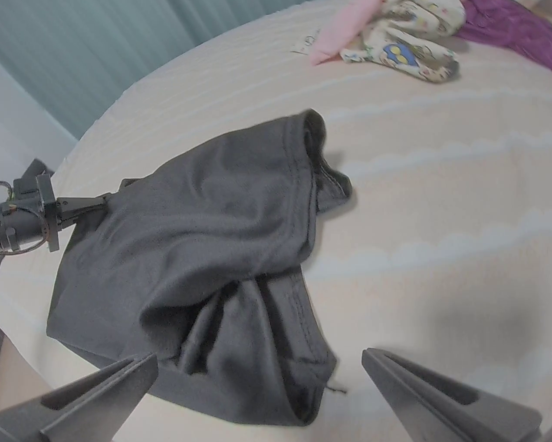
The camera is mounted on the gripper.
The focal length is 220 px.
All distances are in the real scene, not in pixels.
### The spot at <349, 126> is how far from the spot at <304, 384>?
approximately 20.8 centimeters

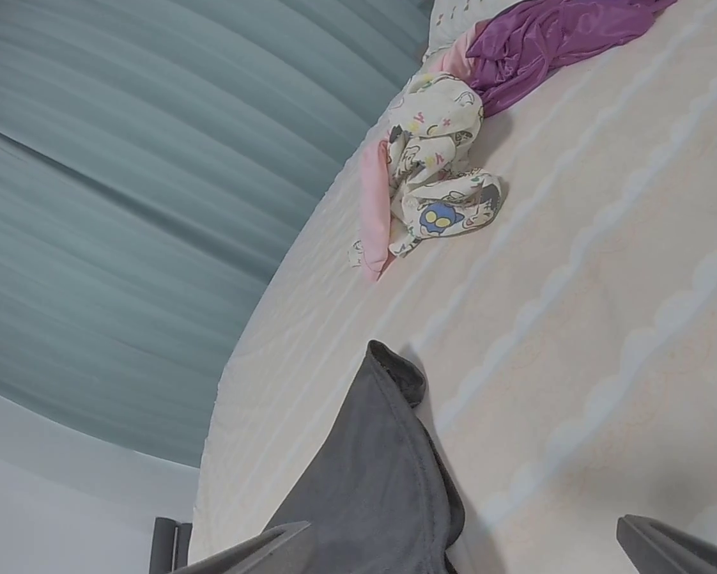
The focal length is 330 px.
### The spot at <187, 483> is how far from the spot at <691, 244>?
approximately 293.5 centimeters

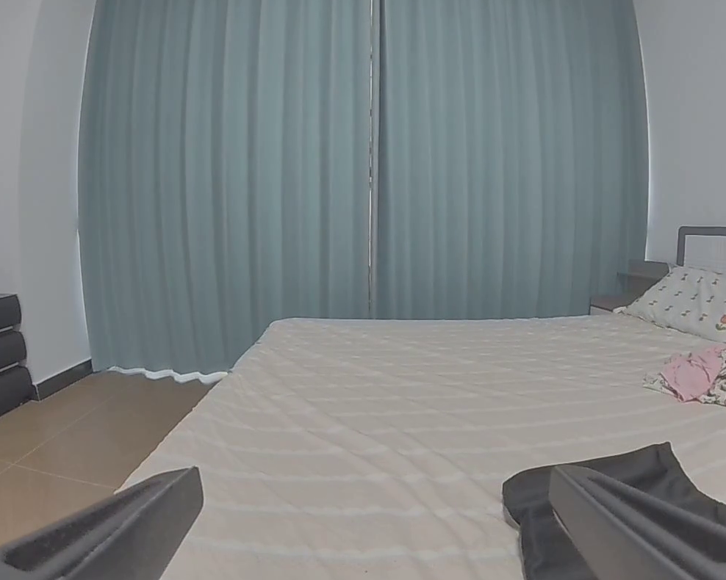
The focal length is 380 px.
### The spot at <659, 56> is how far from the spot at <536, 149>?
approximately 98.5 centimeters

